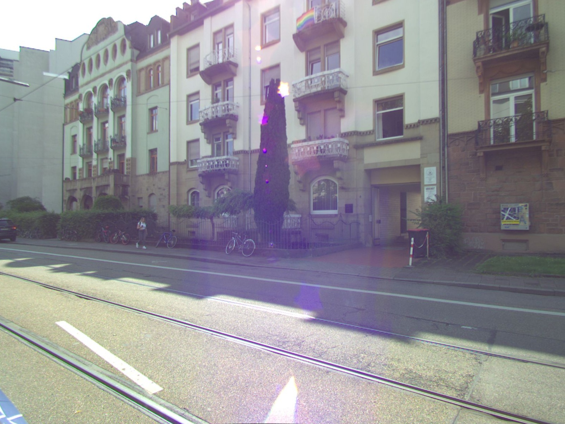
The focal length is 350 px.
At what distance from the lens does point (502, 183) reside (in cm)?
1485

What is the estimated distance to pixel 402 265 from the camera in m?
11.8

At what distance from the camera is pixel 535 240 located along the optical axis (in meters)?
14.2

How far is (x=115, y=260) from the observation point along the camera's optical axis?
13898 mm

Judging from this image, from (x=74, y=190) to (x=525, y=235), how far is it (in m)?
35.2

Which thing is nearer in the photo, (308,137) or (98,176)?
(308,137)

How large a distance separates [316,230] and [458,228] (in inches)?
282

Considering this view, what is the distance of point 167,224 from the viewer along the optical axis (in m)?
27.7

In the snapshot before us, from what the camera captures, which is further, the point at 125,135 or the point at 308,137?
the point at 125,135

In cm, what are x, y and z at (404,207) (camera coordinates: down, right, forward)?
(-32, 810, 2403)

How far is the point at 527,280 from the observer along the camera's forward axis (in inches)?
353

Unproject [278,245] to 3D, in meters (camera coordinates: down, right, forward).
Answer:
(1.39, -0.19, 15.33)

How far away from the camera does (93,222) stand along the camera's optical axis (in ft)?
74.2

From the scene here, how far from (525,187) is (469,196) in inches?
77.7

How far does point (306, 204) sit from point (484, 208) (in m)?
8.53

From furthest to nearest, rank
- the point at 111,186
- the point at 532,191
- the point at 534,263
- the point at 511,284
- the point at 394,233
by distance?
1. the point at 111,186
2. the point at 394,233
3. the point at 532,191
4. the point at 534,263
5. the point at 511,284

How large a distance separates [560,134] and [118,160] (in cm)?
3144

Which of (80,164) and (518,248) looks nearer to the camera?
(518,248)

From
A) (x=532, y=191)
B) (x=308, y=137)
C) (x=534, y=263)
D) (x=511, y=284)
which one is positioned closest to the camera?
(x=511, y=284)

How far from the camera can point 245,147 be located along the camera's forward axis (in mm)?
22897

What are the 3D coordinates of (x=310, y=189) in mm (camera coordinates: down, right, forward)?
(-1204, 1549, 19964)

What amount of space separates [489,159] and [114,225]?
22.0m

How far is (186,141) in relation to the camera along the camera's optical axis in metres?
26.7
